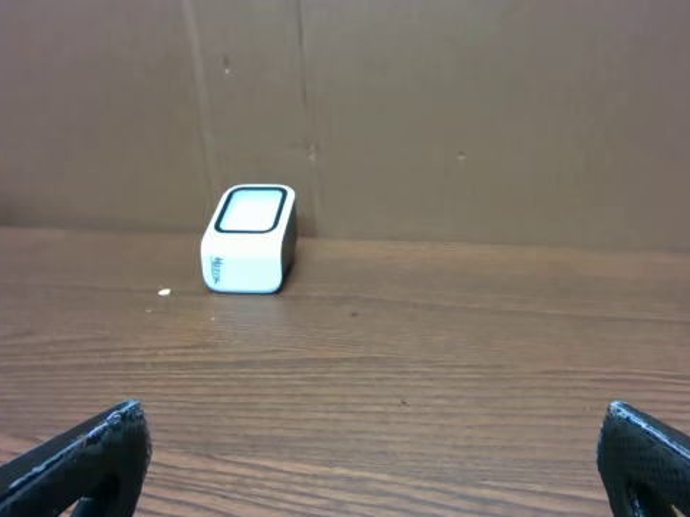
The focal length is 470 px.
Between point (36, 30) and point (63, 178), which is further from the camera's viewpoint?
point (63, 178)

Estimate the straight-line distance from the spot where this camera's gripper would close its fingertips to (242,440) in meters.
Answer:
0.267

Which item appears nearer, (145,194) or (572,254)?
(572,254)

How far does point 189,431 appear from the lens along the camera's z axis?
13.48 inches

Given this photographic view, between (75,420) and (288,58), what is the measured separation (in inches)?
17.49

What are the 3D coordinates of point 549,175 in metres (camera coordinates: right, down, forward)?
(0.256, -0.103, 0.566)

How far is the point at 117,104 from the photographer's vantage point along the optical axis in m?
0.644

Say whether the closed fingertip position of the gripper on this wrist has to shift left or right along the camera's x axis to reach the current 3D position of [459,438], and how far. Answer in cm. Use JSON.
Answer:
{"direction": "right", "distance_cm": 7.5}

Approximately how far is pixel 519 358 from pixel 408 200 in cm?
28.2

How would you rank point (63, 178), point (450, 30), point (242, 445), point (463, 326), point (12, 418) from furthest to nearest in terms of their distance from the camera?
1. point (63, 178)
2. point (450, 30)
3. point (463, 326)
4. point (12, 418)
5. point (242, 445)

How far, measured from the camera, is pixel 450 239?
62.7cm

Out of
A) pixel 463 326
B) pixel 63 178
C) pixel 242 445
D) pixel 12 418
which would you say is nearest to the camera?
pixel 242 445

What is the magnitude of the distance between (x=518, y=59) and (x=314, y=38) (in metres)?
0.240

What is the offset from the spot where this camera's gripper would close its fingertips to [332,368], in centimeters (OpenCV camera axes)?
(-1.5, 5.9, 30.5)

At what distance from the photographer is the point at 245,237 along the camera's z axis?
1.665ft

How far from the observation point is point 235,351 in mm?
429

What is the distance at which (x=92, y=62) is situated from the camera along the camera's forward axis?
0.627 metres

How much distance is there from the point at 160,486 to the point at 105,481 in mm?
254

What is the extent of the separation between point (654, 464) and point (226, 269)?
0.472 metres

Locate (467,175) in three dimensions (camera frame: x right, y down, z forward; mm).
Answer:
(158, -105, 587)

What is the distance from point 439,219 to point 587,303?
218 mm

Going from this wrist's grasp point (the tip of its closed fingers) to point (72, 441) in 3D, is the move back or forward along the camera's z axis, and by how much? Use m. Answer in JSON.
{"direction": "back", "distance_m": 0.019}

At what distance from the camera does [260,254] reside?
0.500 meters

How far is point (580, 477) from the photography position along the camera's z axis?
11.29 inches

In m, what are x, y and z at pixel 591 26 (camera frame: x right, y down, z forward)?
(0.270, -0.254, 0.491)

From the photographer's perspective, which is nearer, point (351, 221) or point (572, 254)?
point (572, 254)

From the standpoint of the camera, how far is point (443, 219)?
24.29 inches
